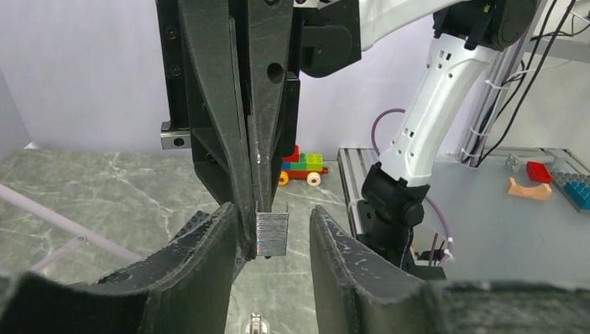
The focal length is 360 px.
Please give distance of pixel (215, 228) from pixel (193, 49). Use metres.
0.084 m.

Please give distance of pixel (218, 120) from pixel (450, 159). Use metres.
0.789 m.

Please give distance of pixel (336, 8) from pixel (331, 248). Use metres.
0.228 m.

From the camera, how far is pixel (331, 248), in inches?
3.8 in.

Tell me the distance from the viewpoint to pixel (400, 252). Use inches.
22.6 in.

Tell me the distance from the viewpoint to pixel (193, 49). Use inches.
6.1 in.

